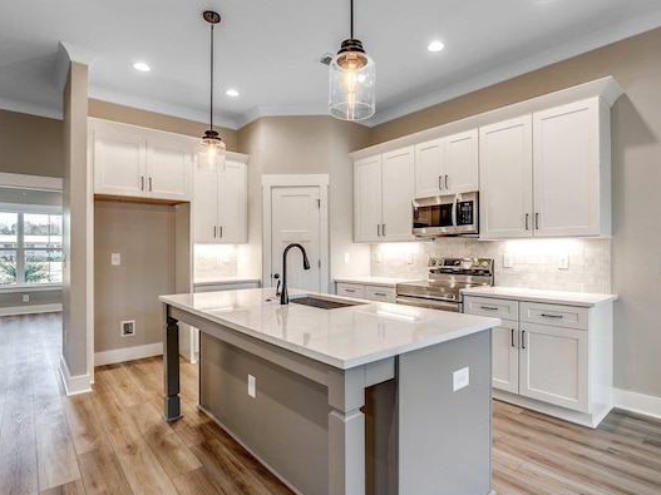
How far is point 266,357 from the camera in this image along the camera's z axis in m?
1.78

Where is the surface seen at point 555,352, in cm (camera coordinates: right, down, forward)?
(167, 78, 277)

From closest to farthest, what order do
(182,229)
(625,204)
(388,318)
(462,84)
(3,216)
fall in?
(388,318), (625,204), (462,84), (182,229), (3,216)

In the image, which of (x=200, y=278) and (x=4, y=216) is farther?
(x=4, y=216)

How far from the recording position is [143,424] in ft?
9.51

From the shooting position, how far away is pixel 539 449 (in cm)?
239

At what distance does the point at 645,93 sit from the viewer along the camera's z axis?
2.82 metres

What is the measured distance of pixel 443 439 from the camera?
1692 millimetres

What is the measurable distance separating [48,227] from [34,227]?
0.24 meters

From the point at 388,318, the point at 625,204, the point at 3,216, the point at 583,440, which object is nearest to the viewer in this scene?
the point at 388,318

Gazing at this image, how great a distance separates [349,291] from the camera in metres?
4.56

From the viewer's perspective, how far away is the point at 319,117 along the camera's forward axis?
482 cm

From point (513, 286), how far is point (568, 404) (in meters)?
1.17

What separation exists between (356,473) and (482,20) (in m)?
3.18

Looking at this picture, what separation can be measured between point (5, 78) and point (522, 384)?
5.64 meters

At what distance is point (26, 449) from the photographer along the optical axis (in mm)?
2568

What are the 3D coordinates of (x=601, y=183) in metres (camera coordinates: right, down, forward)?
(2.04, -0.48, 2.80)

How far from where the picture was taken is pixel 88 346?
145 inches

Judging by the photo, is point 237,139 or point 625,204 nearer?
point 625,204

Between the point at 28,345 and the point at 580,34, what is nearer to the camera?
the point at 580,34

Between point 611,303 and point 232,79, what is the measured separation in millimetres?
4092

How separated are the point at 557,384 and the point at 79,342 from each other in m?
4.04

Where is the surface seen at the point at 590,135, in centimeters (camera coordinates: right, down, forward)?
(196, -84, 281)
